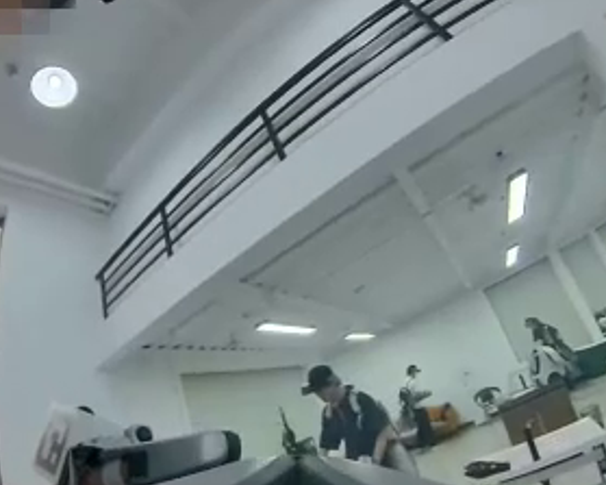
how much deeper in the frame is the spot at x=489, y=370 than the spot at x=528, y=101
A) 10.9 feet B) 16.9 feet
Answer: A)
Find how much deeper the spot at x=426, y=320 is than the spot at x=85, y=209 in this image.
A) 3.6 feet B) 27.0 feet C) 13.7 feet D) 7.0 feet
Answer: D)
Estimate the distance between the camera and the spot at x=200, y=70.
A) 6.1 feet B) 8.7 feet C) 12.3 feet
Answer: C)
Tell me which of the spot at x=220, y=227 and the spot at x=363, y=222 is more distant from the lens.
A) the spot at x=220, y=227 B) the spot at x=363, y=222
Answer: B)
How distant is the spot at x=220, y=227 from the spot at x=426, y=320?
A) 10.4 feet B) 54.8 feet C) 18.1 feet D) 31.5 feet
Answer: C)
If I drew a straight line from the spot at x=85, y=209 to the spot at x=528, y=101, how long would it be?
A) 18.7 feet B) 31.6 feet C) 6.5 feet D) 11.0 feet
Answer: A)
